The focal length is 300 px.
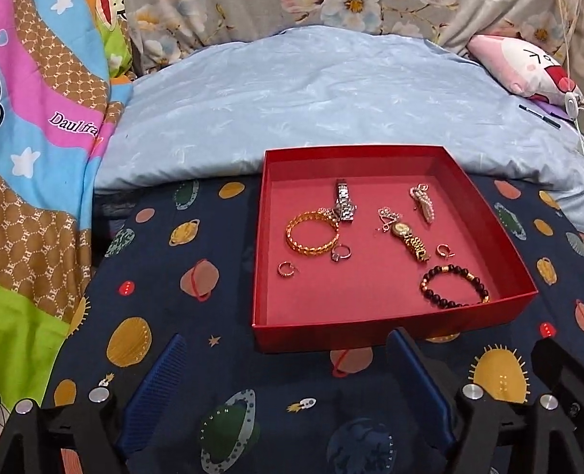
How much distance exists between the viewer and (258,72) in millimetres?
676

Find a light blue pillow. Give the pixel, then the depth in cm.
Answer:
(331, 101), 50.2 cm

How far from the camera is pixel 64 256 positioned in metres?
0.308

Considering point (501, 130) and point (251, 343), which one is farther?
point (501, 130)

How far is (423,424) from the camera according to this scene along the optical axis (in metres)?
0.073

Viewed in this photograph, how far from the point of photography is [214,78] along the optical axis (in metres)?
0.671

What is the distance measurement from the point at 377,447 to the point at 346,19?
1186mm

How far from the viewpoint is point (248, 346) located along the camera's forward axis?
236 mm

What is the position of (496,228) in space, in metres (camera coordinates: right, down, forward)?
(0.211, -0.011, 0.253)

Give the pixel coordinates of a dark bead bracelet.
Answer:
(455, 285)

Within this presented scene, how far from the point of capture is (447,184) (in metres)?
0.354

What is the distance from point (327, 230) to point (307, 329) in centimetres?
14.8

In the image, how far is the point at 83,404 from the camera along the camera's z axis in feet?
0.195

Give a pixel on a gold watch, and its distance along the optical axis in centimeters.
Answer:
(410, 239), 29.8 centimeters

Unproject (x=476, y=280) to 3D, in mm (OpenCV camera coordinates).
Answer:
(186, 42, 255)

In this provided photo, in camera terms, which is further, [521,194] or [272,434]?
[521,194]

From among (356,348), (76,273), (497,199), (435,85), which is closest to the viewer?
(356,348)

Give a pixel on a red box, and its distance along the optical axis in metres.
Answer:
[385,322], 0.194 metres

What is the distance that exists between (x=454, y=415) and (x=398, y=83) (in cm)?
71.5

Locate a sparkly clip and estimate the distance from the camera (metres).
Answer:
(422, 200), 0.335 metres

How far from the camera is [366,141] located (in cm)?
39.8

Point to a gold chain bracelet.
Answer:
(313, 233)

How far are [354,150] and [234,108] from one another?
0.262m
